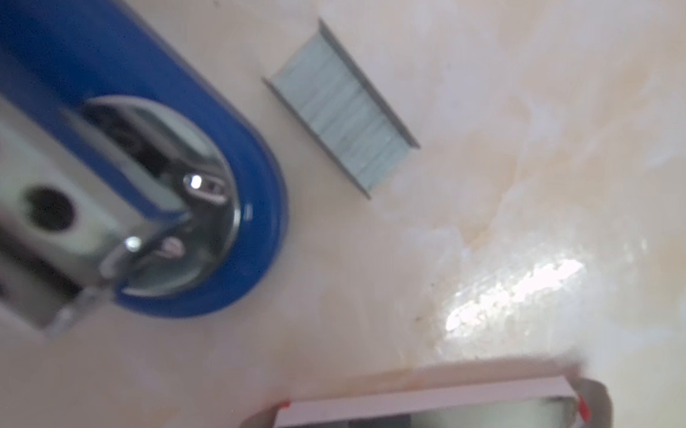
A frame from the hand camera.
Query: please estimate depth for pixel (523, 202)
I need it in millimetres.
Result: approximately 80 mm
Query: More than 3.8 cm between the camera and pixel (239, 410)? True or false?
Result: true
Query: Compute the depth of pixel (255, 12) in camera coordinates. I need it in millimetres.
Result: approximately 74 mm
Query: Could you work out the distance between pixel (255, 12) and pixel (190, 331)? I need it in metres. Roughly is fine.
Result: approximately 0.06 m
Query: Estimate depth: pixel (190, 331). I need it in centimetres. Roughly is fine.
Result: approximately 8 cm
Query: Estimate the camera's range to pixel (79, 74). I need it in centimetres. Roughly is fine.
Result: approximately 7 cm
